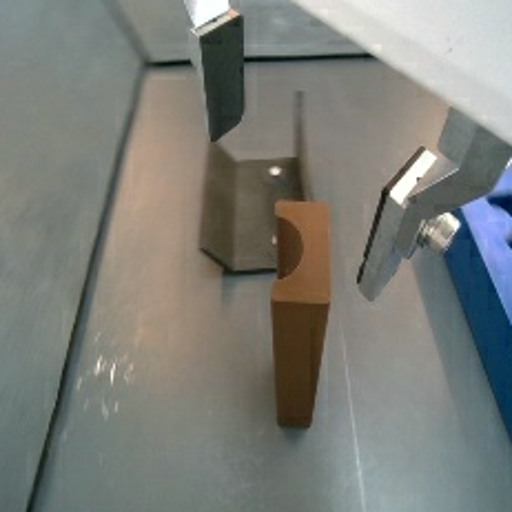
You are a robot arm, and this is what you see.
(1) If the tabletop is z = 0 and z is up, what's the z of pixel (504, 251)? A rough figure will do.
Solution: 5 cm
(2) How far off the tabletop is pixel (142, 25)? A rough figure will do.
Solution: 3 cm
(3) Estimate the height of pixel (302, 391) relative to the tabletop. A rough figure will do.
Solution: 6 cm
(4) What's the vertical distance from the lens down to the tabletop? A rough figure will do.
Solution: 29 cm
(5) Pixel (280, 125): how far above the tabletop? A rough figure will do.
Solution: 0 cm
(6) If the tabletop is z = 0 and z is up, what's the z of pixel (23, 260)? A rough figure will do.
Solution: 5 cm
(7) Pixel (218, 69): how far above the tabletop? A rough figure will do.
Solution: 22 cm
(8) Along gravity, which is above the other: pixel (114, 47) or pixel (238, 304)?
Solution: pixel (114, 47)
